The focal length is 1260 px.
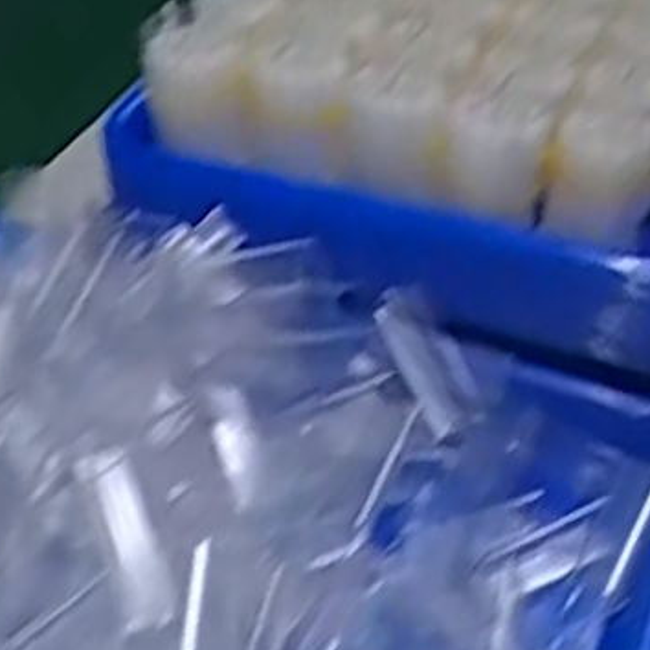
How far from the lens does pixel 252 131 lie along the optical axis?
511 millimetres

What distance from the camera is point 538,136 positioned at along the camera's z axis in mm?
474

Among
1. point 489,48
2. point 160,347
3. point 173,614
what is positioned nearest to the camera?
point 173,614

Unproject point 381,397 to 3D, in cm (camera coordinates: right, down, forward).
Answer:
(2.0, 2.6, 45.8)

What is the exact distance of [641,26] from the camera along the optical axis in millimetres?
550

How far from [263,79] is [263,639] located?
23.9cm

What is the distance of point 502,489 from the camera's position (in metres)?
0.433

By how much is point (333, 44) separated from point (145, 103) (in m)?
0.079

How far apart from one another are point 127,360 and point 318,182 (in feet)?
0.429

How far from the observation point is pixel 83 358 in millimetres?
403

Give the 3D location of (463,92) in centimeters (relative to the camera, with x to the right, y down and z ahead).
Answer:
(5.3, -8.8, 48.9)

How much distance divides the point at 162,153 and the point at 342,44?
8.5 cm

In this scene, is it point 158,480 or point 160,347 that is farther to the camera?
point 160,347

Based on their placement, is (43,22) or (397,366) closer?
(397,366)

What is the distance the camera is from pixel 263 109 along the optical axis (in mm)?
508

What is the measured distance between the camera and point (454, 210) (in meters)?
0.493

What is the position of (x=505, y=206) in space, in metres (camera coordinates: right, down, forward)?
(0.069, -0.045, 0.483)

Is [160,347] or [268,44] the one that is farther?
[268,44]

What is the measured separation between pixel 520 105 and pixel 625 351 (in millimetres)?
102

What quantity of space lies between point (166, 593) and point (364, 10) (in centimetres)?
28.8

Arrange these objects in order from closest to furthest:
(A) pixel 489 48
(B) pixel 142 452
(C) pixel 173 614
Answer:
(C) pixel 173 614, (B) pixel 142 452, (A) pixel 489 48

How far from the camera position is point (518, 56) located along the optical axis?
1.692 feet

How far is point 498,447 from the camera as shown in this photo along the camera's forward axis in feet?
1.469
